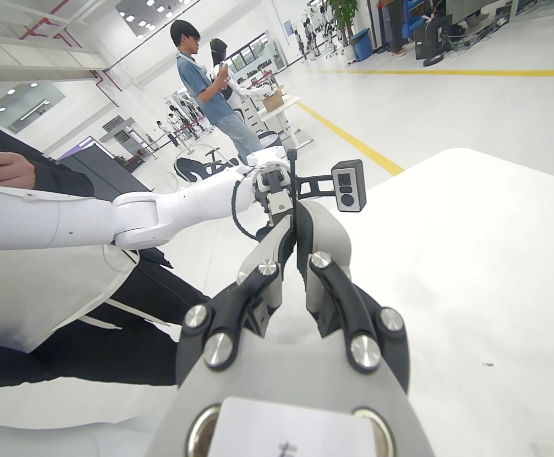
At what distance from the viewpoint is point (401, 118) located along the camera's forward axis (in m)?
2.21

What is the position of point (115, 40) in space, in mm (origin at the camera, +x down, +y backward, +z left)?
(-4547, -5022, 4654)

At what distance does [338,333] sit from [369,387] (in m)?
0.01

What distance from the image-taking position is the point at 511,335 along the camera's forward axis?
29.9 cm

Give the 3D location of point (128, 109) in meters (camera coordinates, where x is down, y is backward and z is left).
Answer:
(-2.984, -5.511, 4.707)

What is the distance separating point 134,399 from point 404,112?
139.69 inches

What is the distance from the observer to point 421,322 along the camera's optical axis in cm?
35.8

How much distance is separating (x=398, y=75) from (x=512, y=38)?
1.27 meters

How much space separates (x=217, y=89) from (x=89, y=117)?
19.096 feet

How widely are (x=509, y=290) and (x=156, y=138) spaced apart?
298.39 inches

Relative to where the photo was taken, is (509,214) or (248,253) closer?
(509,214)

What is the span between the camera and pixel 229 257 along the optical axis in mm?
1848

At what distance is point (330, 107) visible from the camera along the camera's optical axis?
3483 millimetres

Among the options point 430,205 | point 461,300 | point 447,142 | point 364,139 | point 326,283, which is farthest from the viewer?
point 364,139

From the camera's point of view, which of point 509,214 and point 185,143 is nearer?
point 509,214

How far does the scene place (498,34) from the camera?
253.1 centimetres

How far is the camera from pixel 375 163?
1868mm

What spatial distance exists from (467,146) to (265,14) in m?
6.58

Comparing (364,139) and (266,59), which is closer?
(364,139)

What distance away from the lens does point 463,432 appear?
0.26m

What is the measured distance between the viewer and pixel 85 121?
5.07 meters

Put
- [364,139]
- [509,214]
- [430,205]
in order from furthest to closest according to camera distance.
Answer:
[364,139] > [430,205] > [509,214]

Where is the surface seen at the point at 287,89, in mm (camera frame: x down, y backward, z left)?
(-3477, -5369, 181)
